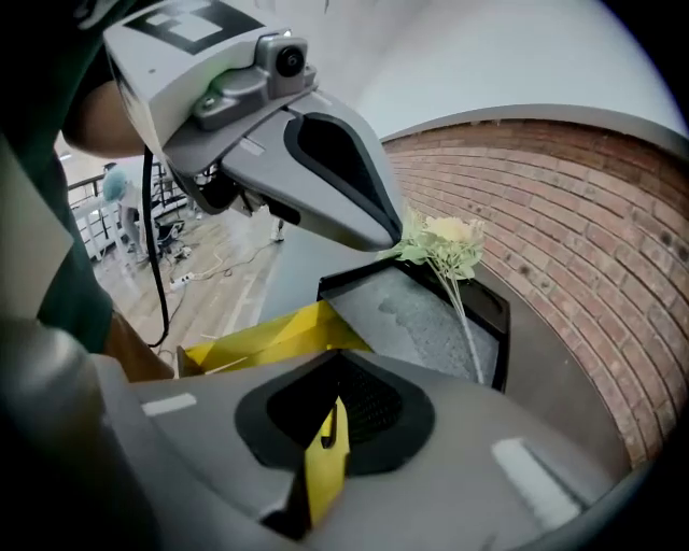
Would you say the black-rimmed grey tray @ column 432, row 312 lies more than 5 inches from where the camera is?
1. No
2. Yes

2. Yes

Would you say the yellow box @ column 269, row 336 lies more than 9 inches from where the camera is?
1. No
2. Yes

1. No

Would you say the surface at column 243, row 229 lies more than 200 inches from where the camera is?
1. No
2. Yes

1. No

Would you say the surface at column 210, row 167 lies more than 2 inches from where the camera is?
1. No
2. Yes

2. Yes

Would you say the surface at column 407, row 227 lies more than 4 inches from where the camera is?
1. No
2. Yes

2. Yes

